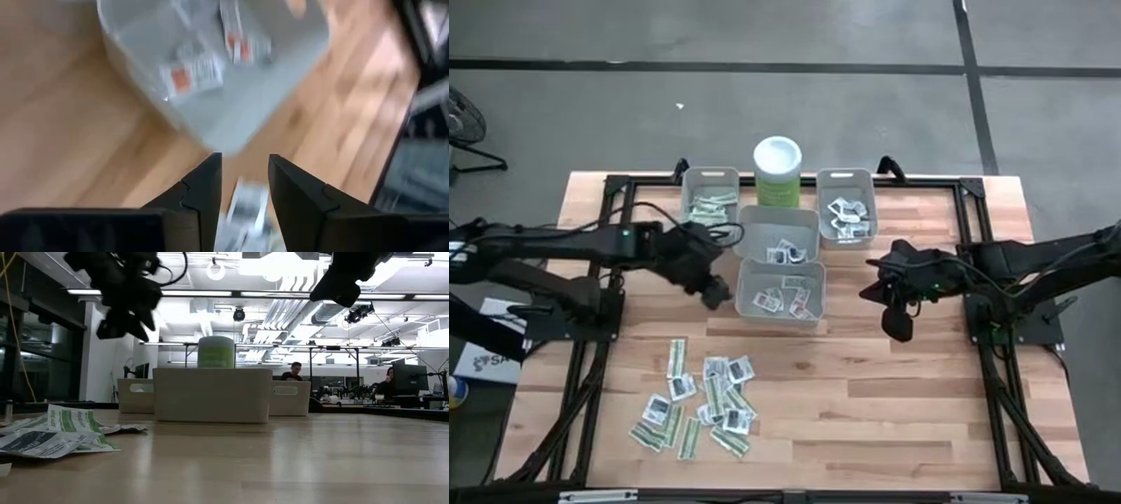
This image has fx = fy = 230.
Operator: vertical distance from gripper axis to the blurred white packet located at (245, 209) (end-effector frame)? (Unit: inches)
Robot: 5.2 down
Operator: how far in front of the tool tip is the blurred white packet located at (245, 209), along the approach
(Unit: inches) Digits only.
Robot: 5.0
